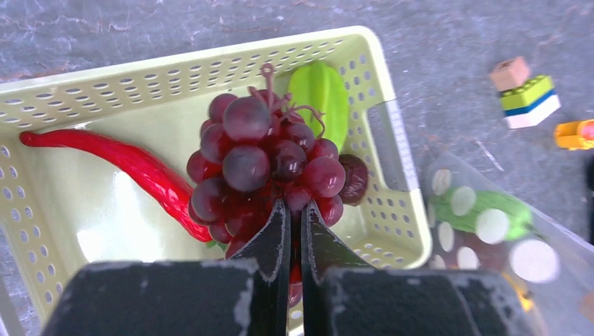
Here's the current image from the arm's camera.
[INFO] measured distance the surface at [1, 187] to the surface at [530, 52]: 24.5 inches.
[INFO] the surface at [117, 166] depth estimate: 9.3 inches.
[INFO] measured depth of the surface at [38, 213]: 8.9 inches.
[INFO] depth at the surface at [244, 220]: 5.3 inches.
